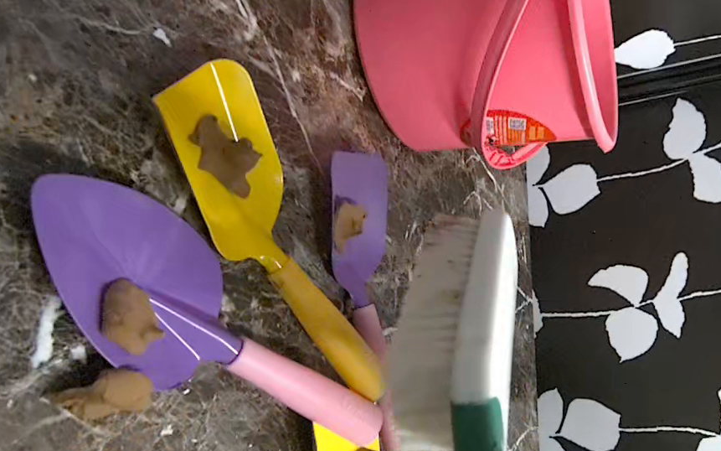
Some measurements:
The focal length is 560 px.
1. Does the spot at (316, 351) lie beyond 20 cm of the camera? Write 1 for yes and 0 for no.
1
